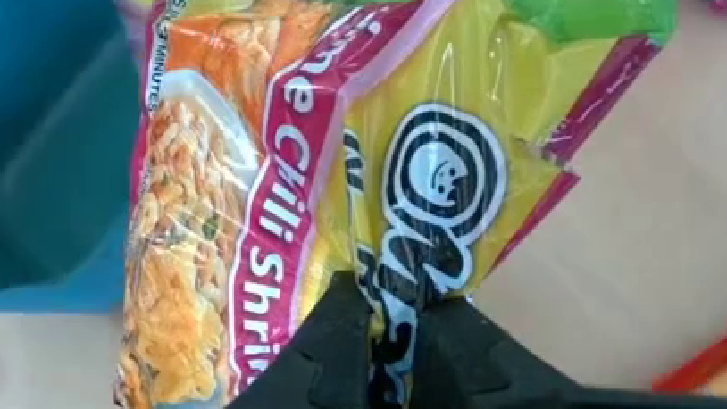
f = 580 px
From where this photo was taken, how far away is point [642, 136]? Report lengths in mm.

208

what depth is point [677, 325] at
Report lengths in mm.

182

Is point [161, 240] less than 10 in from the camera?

Yep.

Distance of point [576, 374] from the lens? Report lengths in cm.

18.4

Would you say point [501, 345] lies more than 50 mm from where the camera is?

Yep.

